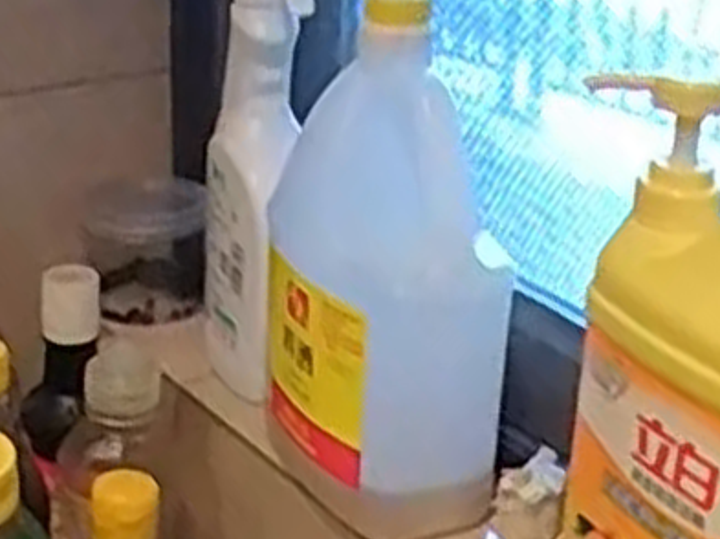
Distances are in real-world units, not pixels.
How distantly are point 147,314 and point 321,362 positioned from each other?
23.7 centimetres

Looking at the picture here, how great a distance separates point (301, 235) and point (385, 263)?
48mm

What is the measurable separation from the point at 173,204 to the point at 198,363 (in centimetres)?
11.8

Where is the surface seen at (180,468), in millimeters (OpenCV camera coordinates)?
(-105, 116, 799)

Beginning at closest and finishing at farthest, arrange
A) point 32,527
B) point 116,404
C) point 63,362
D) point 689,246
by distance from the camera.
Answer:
1. point 689,246
2. point 32,527
3. point 116,404
4. point 63,362

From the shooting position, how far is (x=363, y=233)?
62.4cm

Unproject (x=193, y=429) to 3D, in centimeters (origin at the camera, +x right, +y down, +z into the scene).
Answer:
(-9.6, 9.2, 78.7)

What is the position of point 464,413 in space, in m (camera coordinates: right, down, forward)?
(0.049, 0.068, 0.654)

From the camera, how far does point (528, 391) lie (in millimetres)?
671

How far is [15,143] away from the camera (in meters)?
0.854

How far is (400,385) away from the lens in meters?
0.629

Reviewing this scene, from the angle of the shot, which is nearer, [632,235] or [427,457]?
[632,235]

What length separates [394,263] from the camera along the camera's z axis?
61.8 cm

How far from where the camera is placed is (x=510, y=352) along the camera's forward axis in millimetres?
655

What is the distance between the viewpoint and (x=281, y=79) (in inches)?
28.90

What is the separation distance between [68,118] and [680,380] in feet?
1.613

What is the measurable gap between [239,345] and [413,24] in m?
0.226

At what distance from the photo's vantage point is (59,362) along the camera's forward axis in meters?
0.788

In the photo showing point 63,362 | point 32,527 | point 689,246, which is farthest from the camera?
point 63,362

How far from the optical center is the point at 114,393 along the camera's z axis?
0.701 meters

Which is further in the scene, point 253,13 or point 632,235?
point 253,13

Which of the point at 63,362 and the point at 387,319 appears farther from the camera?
the point at 63,362

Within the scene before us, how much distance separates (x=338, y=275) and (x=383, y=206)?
0.124ft
